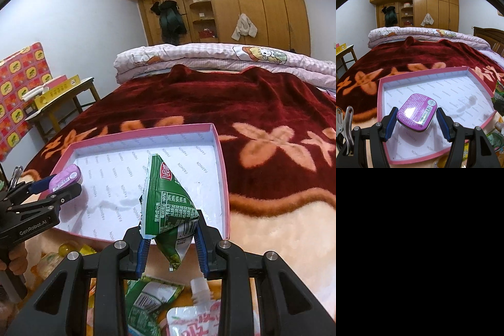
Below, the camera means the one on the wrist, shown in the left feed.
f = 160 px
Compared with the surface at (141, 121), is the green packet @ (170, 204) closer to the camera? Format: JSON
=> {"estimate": true}
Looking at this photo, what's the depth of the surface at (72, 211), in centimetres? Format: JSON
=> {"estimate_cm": 20.7}
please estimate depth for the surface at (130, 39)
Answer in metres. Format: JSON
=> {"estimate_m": 2.081}
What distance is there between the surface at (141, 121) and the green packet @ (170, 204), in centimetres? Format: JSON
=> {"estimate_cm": 27.5}
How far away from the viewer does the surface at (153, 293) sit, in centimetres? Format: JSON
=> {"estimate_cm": 10.0}
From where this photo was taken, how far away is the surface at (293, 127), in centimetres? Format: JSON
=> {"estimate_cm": 25.1}
